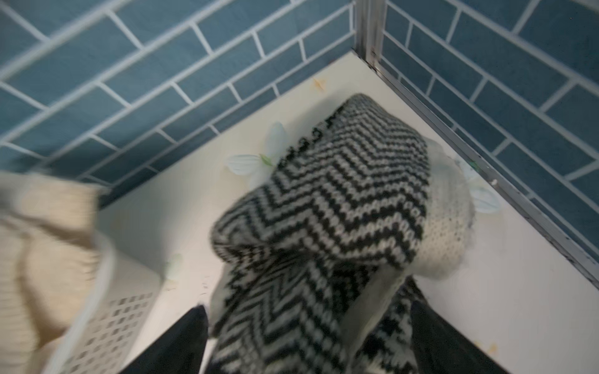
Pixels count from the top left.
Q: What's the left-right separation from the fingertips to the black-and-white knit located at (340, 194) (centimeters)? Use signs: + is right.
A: 1.9
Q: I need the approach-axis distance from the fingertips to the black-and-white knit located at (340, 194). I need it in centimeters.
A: 3.2
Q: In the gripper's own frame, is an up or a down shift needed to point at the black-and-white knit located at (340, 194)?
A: up
